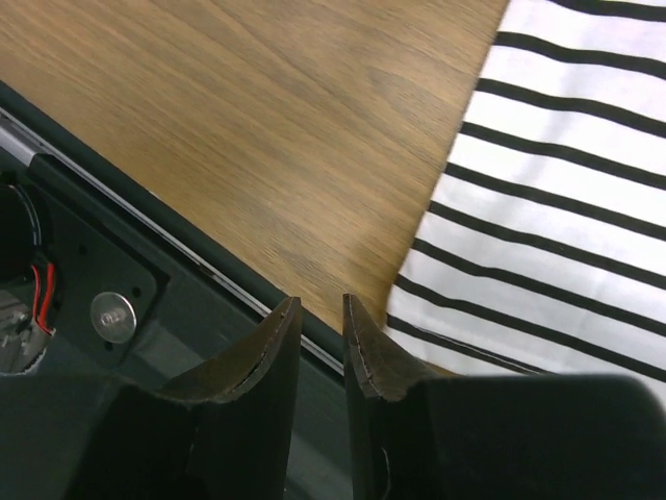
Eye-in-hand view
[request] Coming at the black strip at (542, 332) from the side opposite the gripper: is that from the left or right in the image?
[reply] Right.
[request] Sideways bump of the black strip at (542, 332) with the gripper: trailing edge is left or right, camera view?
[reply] Left.
